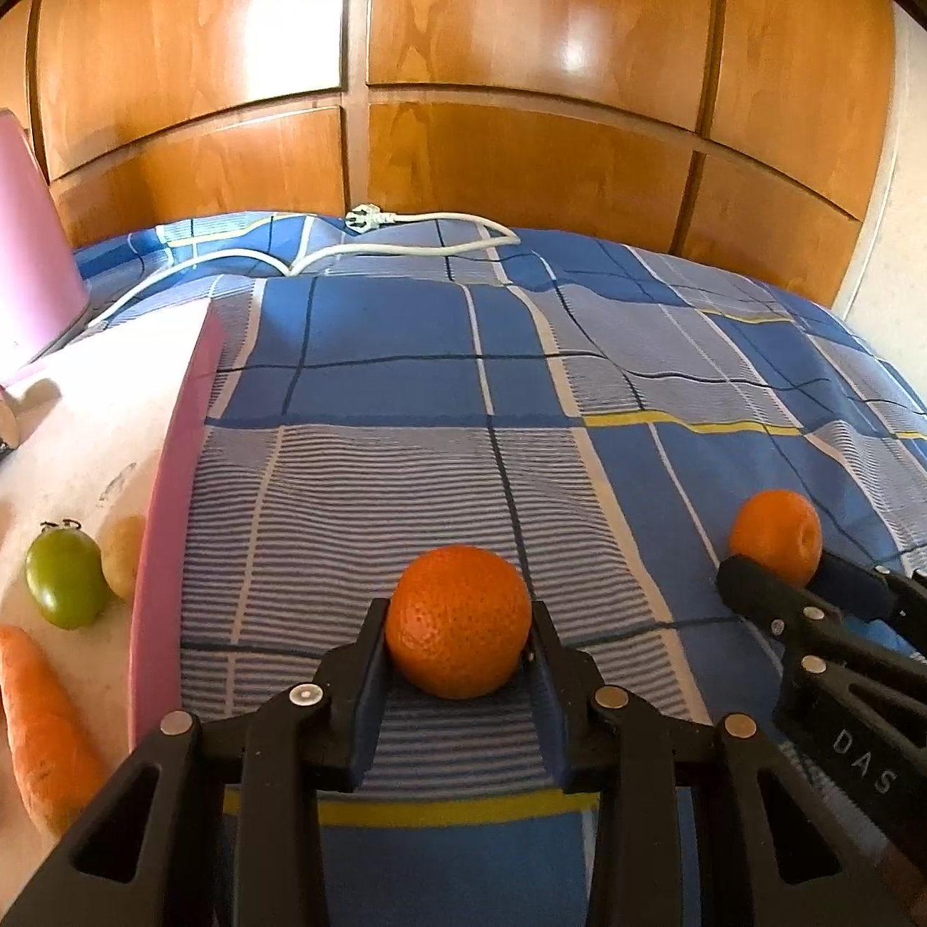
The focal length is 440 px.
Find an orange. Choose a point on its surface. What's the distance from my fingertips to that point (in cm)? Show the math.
Where the fingertips would meet: at (454, 610), depth ≈ 13.1 cm
Orange: at (458, 622), depth ≈ 9.4 cm
Forward = object depth - fingertip depth = 9.4 - 13.1 = -3.7 cm
Right of the fingertips ≈ 0.1 cm
Down from the fingertips ≈ -0.7 cm
Total distance = √(forward² + right² + down²) = √((-3.7)² + 0.1² + (-0.7)²) = 3.8 cm
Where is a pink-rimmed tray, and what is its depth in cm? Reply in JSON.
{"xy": [113, 410], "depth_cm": 18.2}
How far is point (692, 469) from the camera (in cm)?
18.4
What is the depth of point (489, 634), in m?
0.10
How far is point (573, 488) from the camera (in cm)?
17.1
